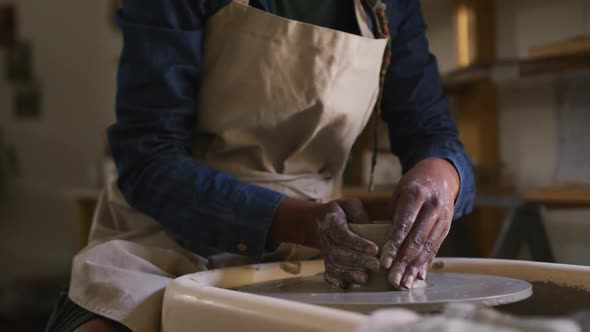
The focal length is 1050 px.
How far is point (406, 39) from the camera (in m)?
1.57
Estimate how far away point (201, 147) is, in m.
1.46
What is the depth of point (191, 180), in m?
1.33
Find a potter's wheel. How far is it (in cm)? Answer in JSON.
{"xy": [405, 299], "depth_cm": 109.6}
